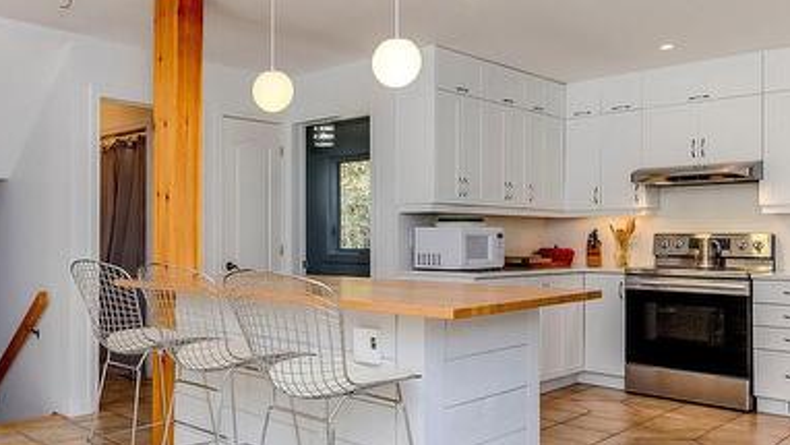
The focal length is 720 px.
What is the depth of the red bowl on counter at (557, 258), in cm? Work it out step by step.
Edge pixels: (536, 253), (574, 255)
Real span ~ 32.0 cm
Span in pixels = sqrt((574 - 536)**2 + (255 - 253)**2) = 38 px
Depth = focal length * real span / span in pixels = 720 * 32.0 / 38 = 606.3 cm
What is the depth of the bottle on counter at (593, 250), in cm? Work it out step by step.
Edge pixels: (594, 228), (593, 268)
Real span ~ 32.7 cm
Span in pixels = sqrt((594 - 593)**2 + (268 - 228)**2) = 40 px
Depth = focal length * real span / span in pixels = 720 * 32.7 / 40 = 588.6 cm
